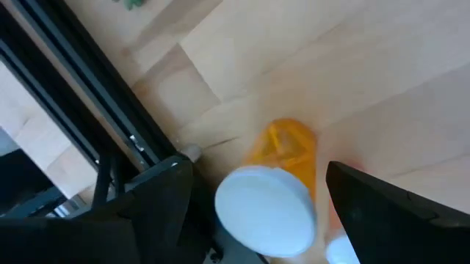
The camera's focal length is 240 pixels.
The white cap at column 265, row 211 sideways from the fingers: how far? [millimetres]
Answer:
2 right
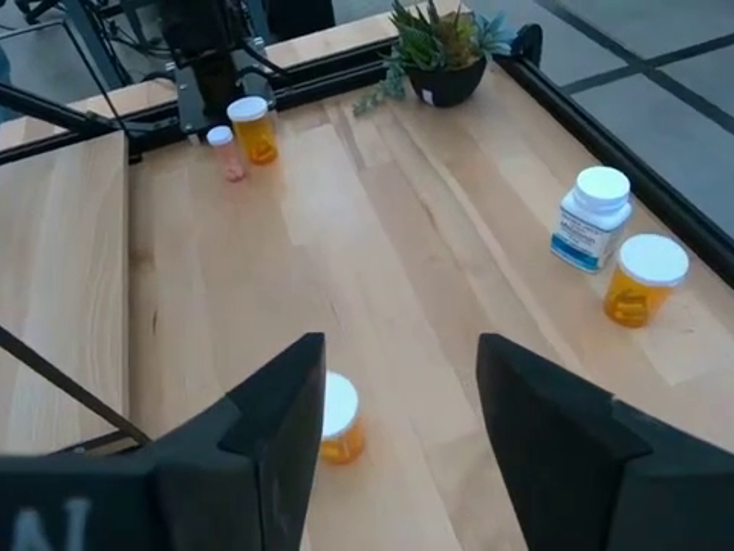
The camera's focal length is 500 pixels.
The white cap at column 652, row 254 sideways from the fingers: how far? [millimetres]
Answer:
210 right
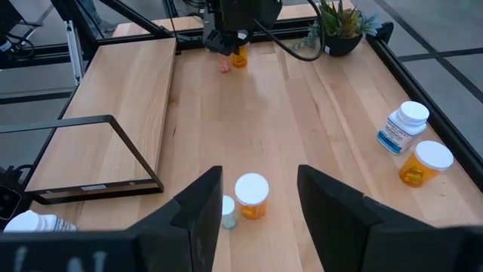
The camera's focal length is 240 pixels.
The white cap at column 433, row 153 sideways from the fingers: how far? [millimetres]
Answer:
259 right
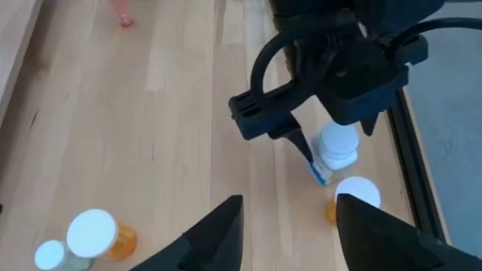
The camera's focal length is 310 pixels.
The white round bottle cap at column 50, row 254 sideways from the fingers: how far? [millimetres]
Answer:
209 left
